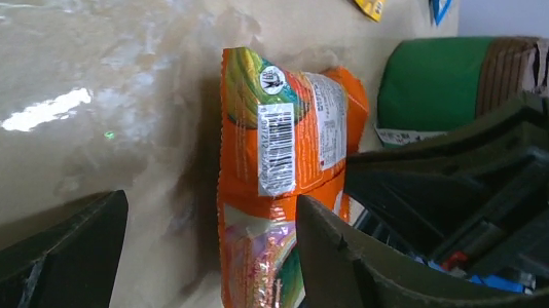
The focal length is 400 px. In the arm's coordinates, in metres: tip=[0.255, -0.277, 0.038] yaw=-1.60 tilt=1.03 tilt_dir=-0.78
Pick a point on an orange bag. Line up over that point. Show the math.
Orange bag: at (282, 194)
Going straight down, the gripper lands at: (158, 185)
Offset right in the picture ≈ 0.026 m
Offset up in the picture ≈ 0.000 m
Picture right, in the arm's axes = (cos(yaw), sin(yaw)) = (cos(-1.60), sin(-1.60)) = (-0.029, -1.000)
Picture up, in the arm's axes = (-sin(yaw), cos(yaw)) = (1.000, -0.029)
Move = offset right × picture right + offset up × picture up = 0.026 × (-0.029, -1.000) + 0.000 × (1.000, -0.029) = (-0.001, -0.026) m
New position = tip + move = (0.255, -0.277) + (-0.001, -0.026) = (0.254, -0.303) m
Length of the move = √((-0.001)² + (-0.026)²) = 0.026 m
Lined up already (within 0.02 m)? 0.026 ≥ 0.02, so no
